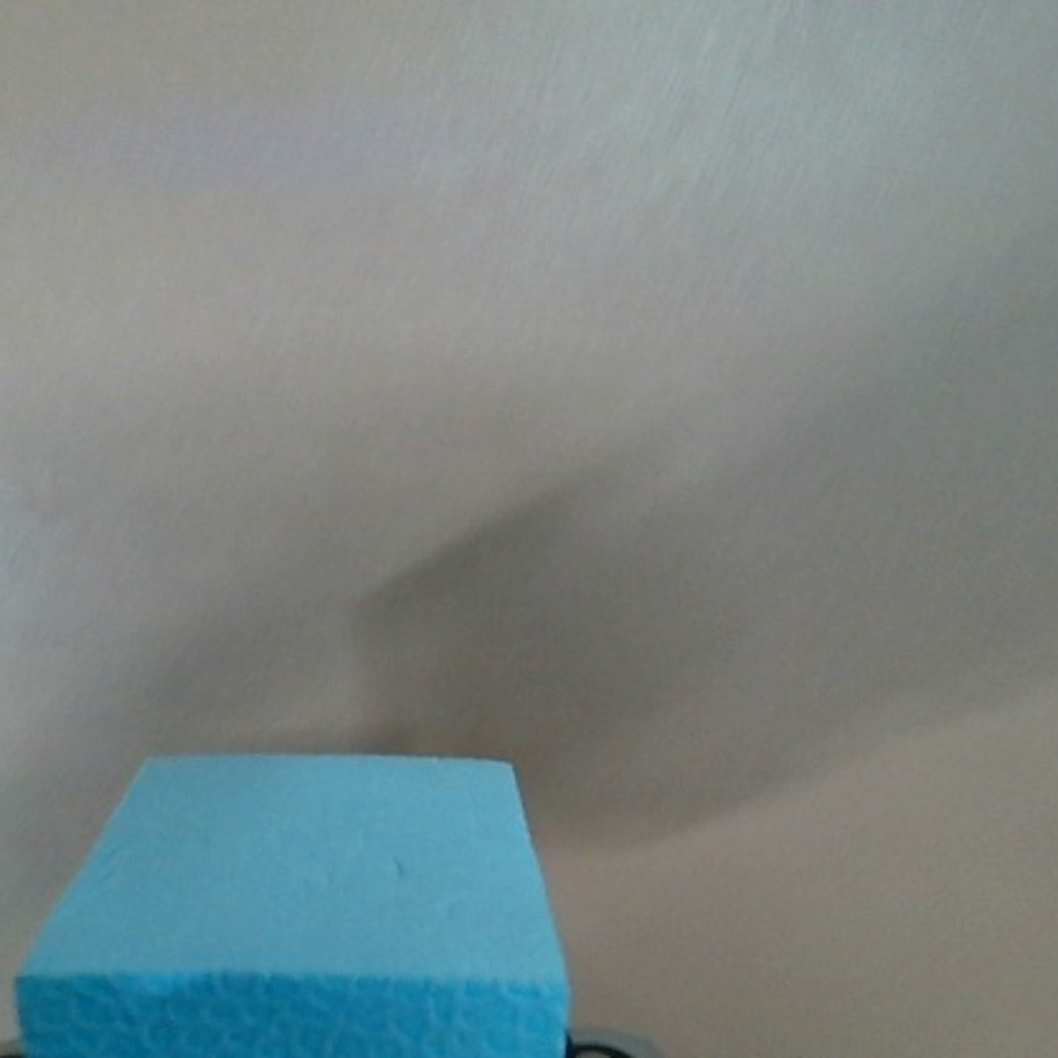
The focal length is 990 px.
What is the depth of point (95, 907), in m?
0.112
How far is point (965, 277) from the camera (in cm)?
18.0
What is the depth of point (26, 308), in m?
0.192
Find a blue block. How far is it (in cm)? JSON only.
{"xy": [295, 988], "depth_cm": 10.1}
